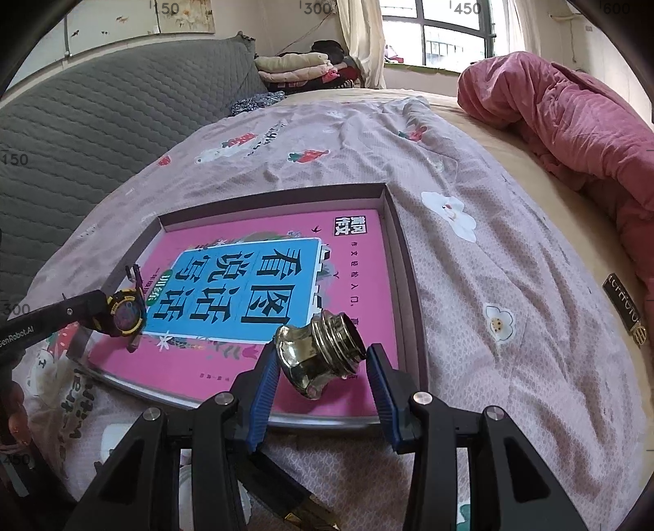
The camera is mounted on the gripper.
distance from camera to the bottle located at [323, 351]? 0.106 metres
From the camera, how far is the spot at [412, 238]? 0.227 metres
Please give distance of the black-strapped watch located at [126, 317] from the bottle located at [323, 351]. 0.186 metres
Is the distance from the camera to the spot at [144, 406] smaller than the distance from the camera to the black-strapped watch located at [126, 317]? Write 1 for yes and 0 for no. 1
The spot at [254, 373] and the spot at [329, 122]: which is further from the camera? the spot at [329, 122]
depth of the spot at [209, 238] 0.269 metres
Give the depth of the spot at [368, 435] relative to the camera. 0.118 metres
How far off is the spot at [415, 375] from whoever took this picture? 0.120 metres
